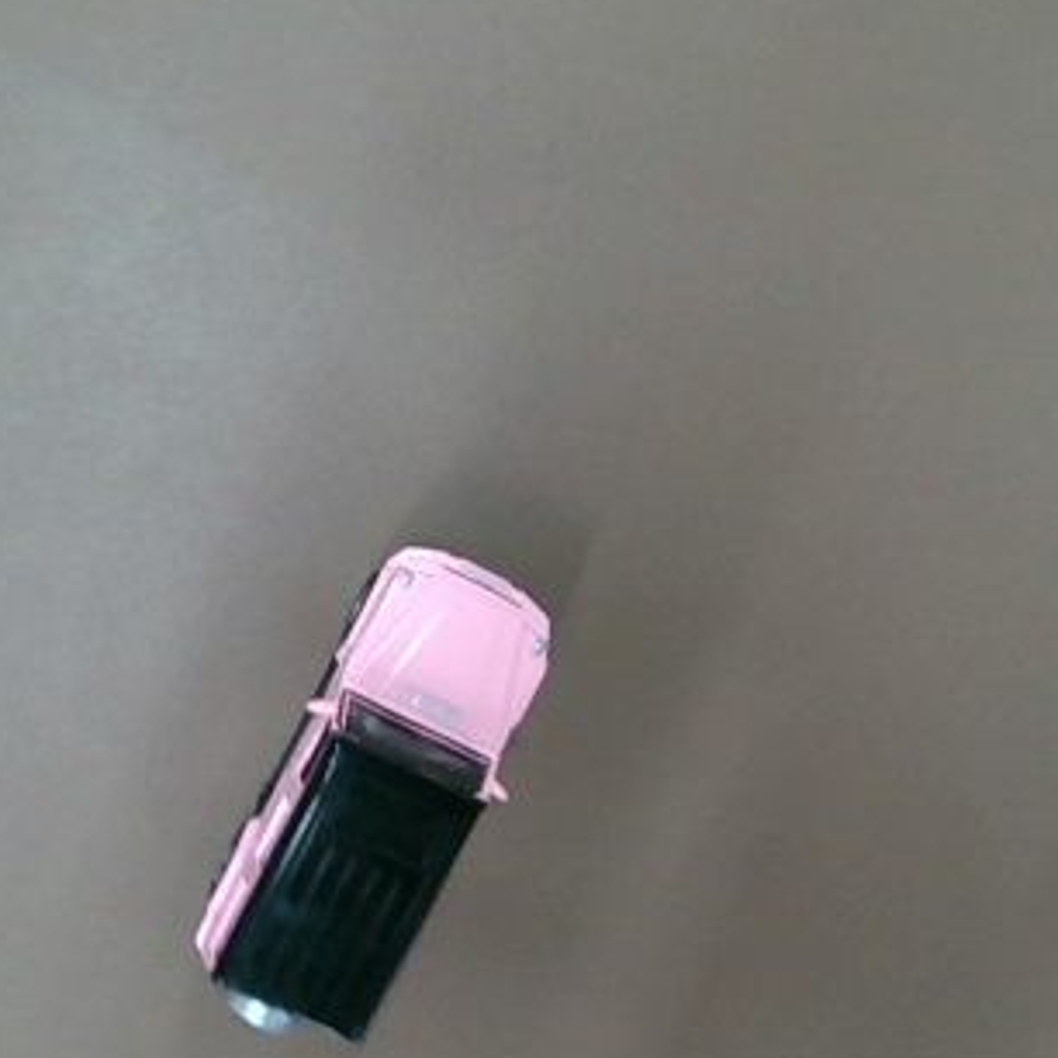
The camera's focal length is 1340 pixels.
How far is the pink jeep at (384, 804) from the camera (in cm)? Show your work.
Real span ≈ 5.2 cm
Endpoints: (286, 754), (462, 844)
Apparent span = √((462 - 286)² + (844 - 754)²) = 198 px
Distance = focal length × real span / apparent span = 1340 × 5.2 / 198 = 35.2 cm
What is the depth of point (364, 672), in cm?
34.3
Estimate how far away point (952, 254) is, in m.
0.374
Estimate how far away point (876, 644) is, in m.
0.390
